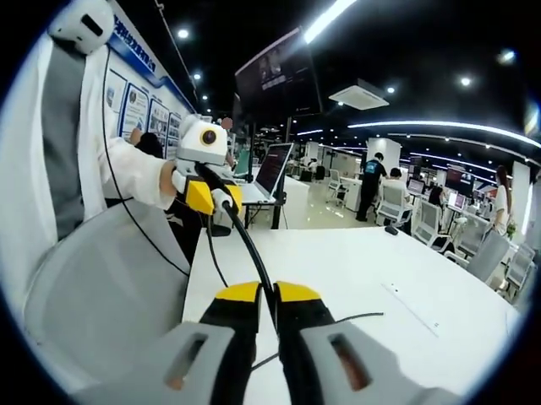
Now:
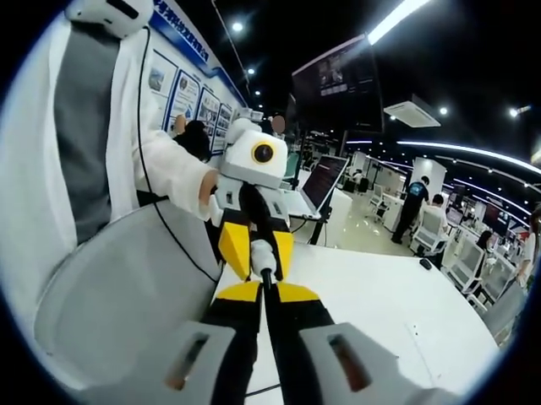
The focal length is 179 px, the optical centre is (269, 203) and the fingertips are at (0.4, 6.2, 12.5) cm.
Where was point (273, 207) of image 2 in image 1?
[221, 175]
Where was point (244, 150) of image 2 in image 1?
[194, 137]
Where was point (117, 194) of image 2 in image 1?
[88, 195]
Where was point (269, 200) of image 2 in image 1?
[217, 172]
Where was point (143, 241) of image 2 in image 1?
[116, 236]
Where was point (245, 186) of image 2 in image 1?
[197, 165]
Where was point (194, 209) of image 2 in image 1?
[157, 200]
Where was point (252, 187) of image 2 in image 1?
[203, 165]
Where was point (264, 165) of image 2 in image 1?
[210, 146]
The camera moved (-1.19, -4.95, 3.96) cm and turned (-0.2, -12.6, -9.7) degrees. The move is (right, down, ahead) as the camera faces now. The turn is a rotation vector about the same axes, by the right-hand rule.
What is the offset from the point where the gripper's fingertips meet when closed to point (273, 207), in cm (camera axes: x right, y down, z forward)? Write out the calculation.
Same point in image 1: (221, 175)
Lens distortion: small
Corrected for the turn = (221, 175) rotated by (0.2, 12.6, 9.7) degrees = (266, 171)
Parallax in y = 171 - 207 = -36 px
Pixels from centre = 171 - 203 = -32 px
Depth = (focal length × move down - pixels from centre × move ahead) / parallax = (179 × (-4.95) - (-32) × 3.96) / (-36) = (-886.05 - (-126.72)) / (-36) = -759.33 / (-36) = 21.1 cm
Right of the camera = (x - centre x) × depth / focal length = (273 - 269) × 21.1 / 179 = 0.5 cm
Down from the camera = (y - centre y) × depth / focal length = (207 - 203) × 21.1 / 179 = 0.5 cm
Offset = (right, down, depth) - fingertips = (0.5, 0.5, 21.1) - (0.4, 6.2, 12.5) = (0.1, -5.7, 8.6) cm
Between the fingers? no
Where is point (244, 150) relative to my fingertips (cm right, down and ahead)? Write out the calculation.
Same point in image 1: (194, 137)
Lens distortion: too large to triangulate
Depth ≈ 20.5 cm
Right of the camera ≈ -3.0 cm
Down from the camera ≈ -6.4 cm
Offset = (right, down, depth) - fingertips = (-3.0, -6.4, 20.5) - (0.4, 6.2, 12.5) = (-3.4, -12.6, 8.0) cm
Between the fingers? no
